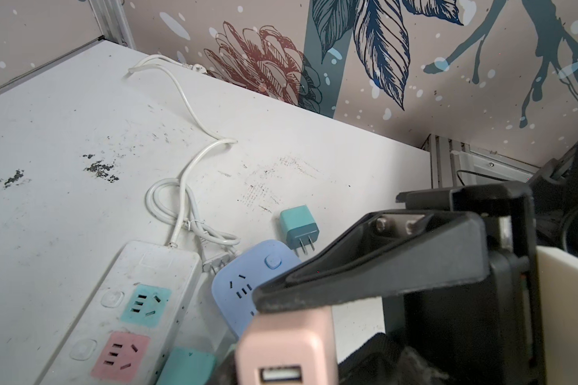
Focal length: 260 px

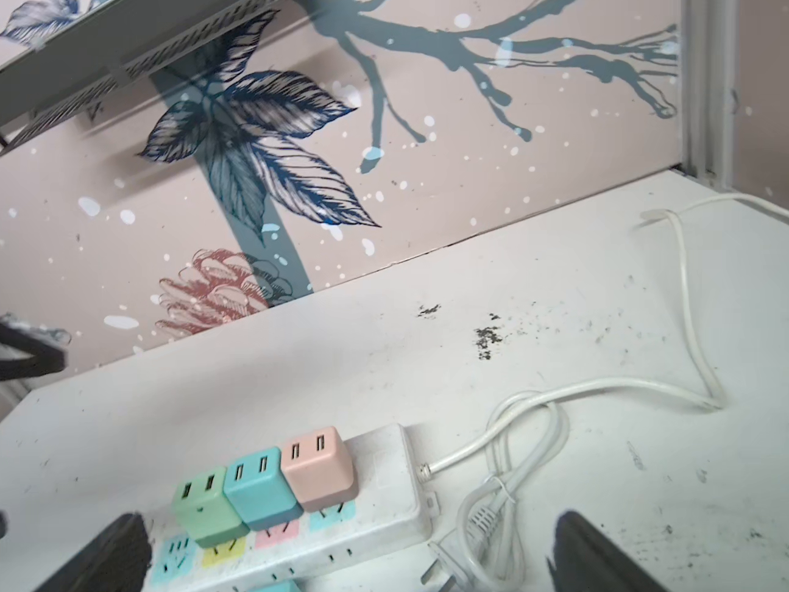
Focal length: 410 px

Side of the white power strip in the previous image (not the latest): left.
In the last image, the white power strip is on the left.
